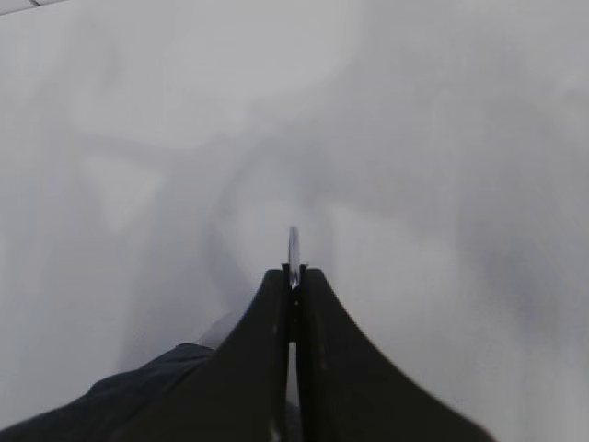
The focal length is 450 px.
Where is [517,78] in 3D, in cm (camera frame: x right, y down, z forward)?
(10.5, -6.0, 21.7)

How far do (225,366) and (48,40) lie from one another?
35.8 cm

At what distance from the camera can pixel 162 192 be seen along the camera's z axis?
0.269 m

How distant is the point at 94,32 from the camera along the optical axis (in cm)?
33.0

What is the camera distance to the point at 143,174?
0.913 ft

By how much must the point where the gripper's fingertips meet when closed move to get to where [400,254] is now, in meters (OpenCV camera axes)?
(0.050, -0.002, 0.091)

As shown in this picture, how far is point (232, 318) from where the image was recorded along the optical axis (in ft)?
0.763

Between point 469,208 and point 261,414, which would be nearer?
point 261,414

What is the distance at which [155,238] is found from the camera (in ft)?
0.860

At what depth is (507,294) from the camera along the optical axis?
194 mm

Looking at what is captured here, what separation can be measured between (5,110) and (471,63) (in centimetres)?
32.6

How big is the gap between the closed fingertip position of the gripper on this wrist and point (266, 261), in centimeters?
11.5

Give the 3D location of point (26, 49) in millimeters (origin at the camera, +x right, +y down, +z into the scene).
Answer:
(-209, -120, 352)

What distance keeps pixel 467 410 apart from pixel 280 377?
14.8 cm

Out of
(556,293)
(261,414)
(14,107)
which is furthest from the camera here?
(14,107)

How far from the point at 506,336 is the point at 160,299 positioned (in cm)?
17.3

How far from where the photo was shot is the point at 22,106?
1.100 feet

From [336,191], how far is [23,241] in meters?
0.211

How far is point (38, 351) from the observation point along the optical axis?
0.882 ft

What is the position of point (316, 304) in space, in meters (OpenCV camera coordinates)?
(0.004, 0.021, 0.096)

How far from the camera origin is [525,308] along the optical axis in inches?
7.48

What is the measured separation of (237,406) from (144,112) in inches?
10.25

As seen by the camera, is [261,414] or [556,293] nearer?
[261,414]

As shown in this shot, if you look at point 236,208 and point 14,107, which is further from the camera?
point 14,107

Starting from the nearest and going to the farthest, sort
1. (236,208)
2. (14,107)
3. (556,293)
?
(556,293) → (236,208) → (14,107)

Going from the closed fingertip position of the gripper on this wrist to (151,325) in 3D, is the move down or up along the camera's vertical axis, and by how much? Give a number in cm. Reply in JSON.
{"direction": "down", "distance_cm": 4.1}

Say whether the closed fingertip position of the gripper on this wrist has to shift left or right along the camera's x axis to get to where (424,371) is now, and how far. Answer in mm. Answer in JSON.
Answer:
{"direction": "right", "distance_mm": 56}
